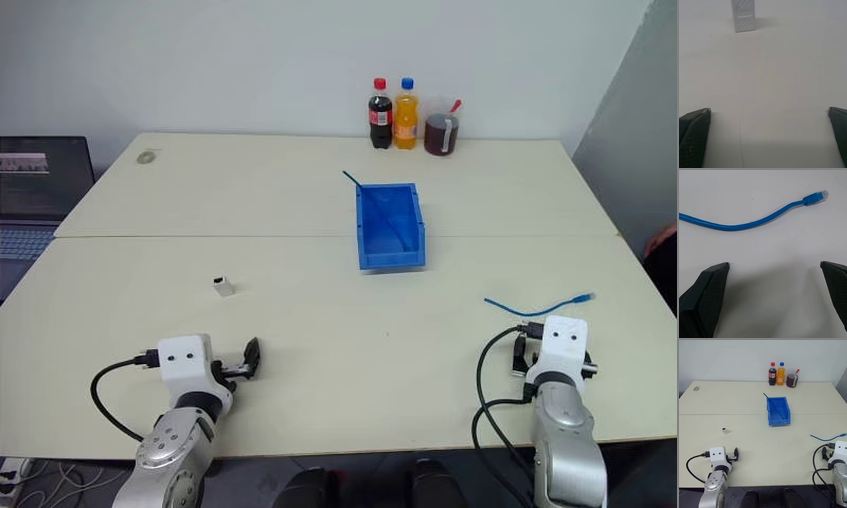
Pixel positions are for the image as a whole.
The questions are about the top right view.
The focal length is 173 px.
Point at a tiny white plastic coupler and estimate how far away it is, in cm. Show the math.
Location: (742, 12)
Edge pixels: (732, 12), (754, 10)
Span in the image = sqrt((754 - 732)^2 + (12 - 10)^2) = 22 px
Real span ≈ 1.9 cm
Depth = focal length * real span / span in the image = 173 * 1.9 / 22 = 14.9 cm
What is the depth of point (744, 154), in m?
0.088
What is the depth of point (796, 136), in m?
0.094
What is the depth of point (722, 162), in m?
0.087
